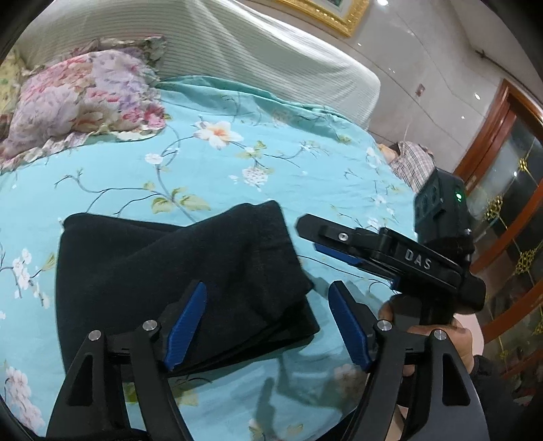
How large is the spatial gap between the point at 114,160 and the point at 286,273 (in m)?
0.33

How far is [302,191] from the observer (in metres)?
0.39

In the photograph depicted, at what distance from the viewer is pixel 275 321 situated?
157 millimetres

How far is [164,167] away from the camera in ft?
1.02

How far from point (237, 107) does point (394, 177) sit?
1.857ft

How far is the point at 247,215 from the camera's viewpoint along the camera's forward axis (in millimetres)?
187

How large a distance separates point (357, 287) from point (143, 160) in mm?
394

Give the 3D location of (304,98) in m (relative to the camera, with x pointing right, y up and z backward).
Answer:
(0.131, 0.459, -0.640)

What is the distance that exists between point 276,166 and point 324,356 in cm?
34.6

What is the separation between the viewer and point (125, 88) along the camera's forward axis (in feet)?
0.96

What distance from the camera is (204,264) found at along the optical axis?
6.07 inches

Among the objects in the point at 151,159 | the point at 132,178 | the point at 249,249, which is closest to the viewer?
the point at 249,249

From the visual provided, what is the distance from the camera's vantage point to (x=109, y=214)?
220 mm

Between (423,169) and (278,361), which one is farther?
(423,169)

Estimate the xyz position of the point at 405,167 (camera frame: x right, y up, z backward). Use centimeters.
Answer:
(102.1, 44.0, -126.8)

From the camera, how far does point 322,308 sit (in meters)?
0.23

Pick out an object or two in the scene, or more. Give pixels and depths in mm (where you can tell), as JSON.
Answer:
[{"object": "turquoise flowered bedsheet", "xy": [238, 163], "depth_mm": 384}, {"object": "plaid cloth", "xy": [412, 163], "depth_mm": 1267}, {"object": "black pants", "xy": [176, 271], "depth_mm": 142}, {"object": "wooden cabinet", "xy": [502, 190]}, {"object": "pink flowered pillow", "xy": [74, 102]}, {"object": "striped headboard", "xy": [258, 61], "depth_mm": 484}]

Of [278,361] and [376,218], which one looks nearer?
[278,361]
